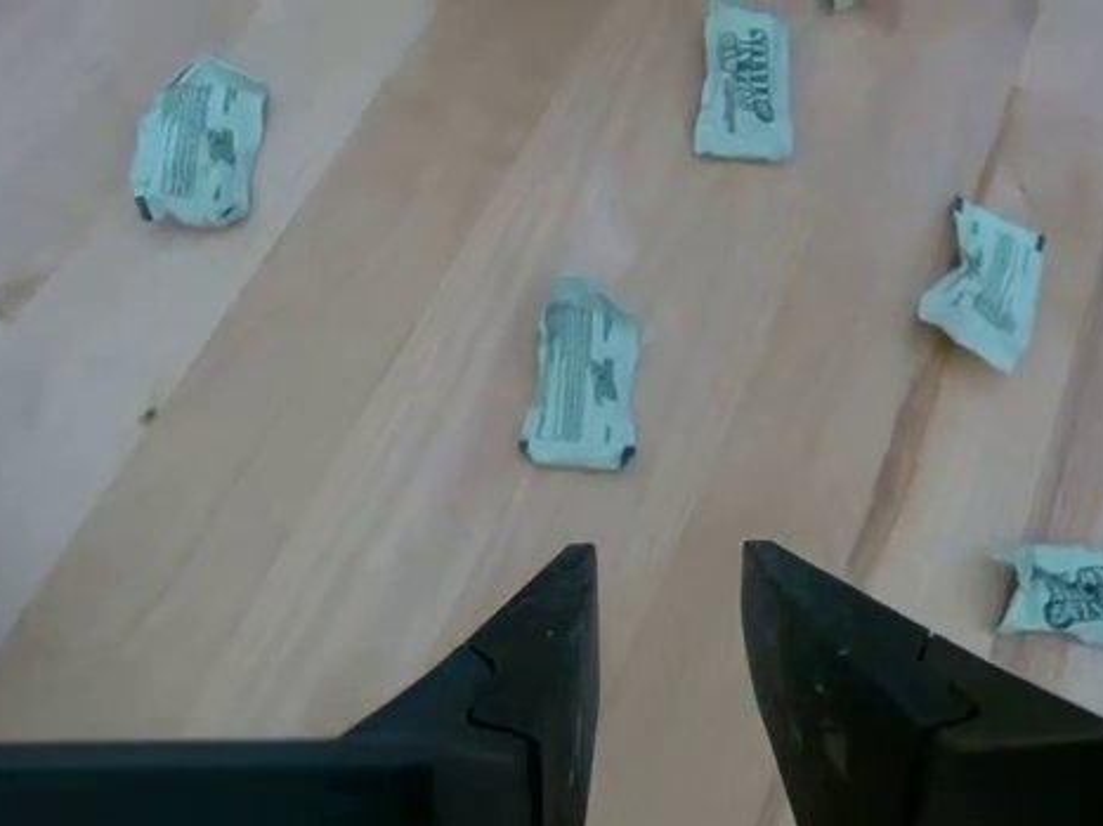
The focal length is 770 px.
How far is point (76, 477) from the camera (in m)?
0.191
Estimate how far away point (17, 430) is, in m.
0.193
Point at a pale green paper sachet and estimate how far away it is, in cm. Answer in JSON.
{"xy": [1094, 593], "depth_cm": 21.3}
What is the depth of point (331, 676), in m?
0.187
